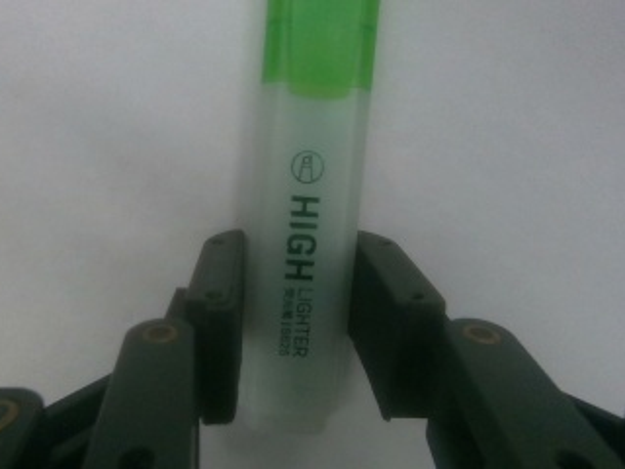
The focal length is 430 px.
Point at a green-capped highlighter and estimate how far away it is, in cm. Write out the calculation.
Position in the image: (301, 229)
Endpoints: (252, 209), (355, 218)
Span in pixels = √((355 - 252)² + (218 - 209)²) = 103 px
Physical span ≈ 2.1 cm
Depth = focal length × physical span / span in pixels = 430 × 2.1 / 103 = 8.8 cm
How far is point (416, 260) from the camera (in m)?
0.117
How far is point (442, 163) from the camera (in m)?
0.112
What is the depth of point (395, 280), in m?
0.076
